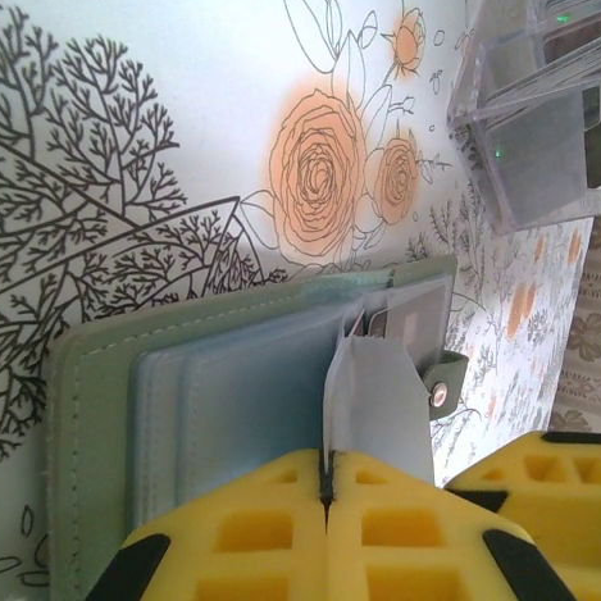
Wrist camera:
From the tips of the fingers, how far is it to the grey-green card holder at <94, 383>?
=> 1.8 inches
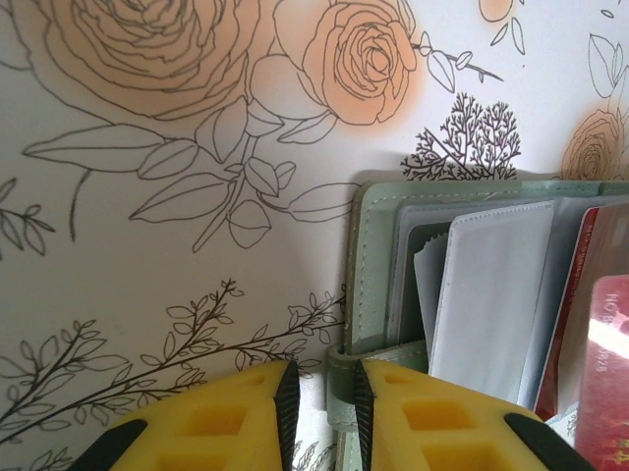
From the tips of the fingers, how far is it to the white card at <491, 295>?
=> 2.0 inches
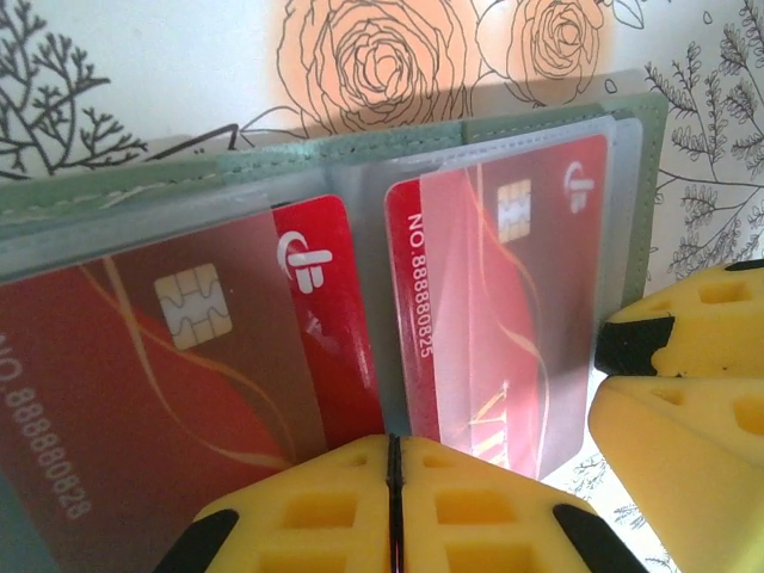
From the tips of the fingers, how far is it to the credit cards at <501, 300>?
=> 1.5 inches
